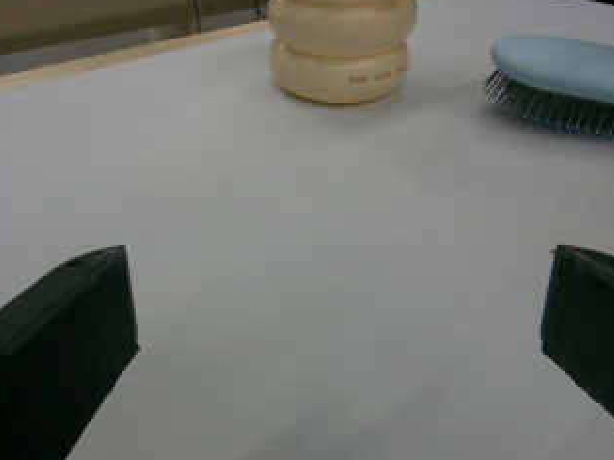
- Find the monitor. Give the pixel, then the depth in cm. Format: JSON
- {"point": null, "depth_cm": null}
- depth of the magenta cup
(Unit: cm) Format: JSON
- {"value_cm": null}
